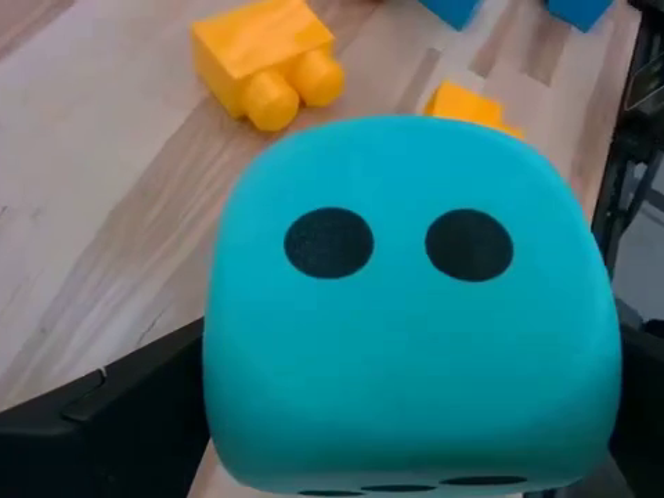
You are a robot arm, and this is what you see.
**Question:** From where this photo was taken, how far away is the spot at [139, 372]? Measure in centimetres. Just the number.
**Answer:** 7.4

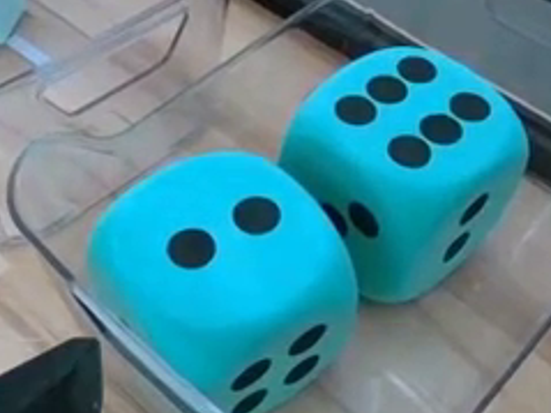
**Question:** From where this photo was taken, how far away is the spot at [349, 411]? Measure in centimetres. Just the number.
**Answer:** 31.8

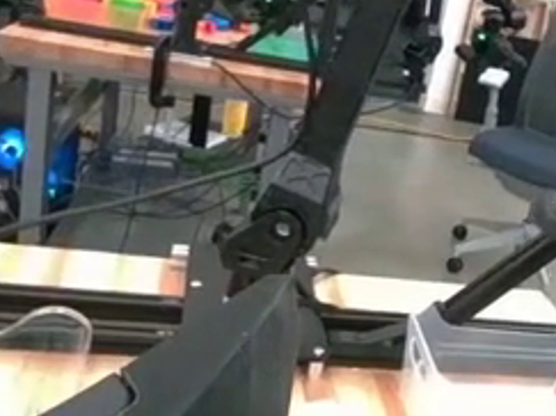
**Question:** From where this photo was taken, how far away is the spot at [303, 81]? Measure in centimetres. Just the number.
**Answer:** 179.1

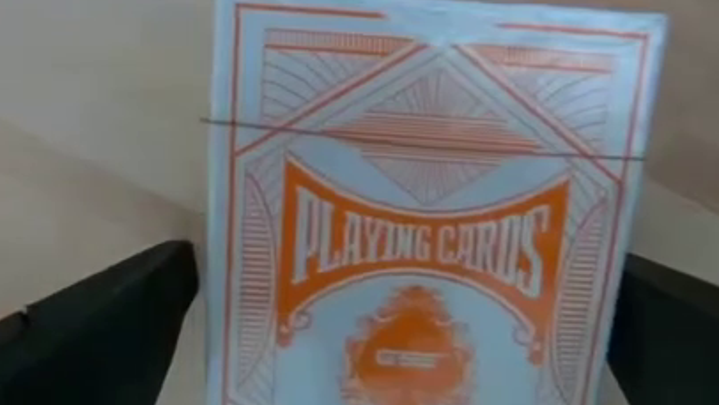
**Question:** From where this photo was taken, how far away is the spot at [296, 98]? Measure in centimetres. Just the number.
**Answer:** 8.0

